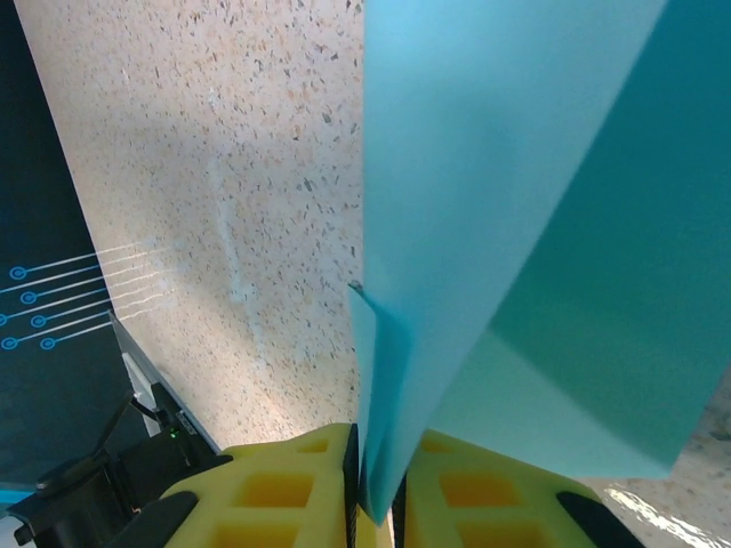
[request] How far back is point (87, 63) relative to point (681, 222), as seen by the camera? No need to be exact.
[reply] 257 millimetres.
[request] 48 millimetres — is point (564, 337) closer than that to the camera? True or false?
[reply] False.
[request] Is point (158, 373) less than 200 millimetres away from where the picture was taken? True or false?
[reply] False.
[request] Distance between point (620, 69) and point (158, 373) please
No need to be exact.
[reply] 546 millimetres.
[request] depth of point (635, 223)
No need to be exact.
[reply] 77 millimetres.
[request] Please report the distance between the lens and point (620, 69). No need to be exact.
[reply] 72 millimetres.
[request] Let me know whether point (589, 254) is farther from the camera than 200 millimetres. True or false?
[reply] False.
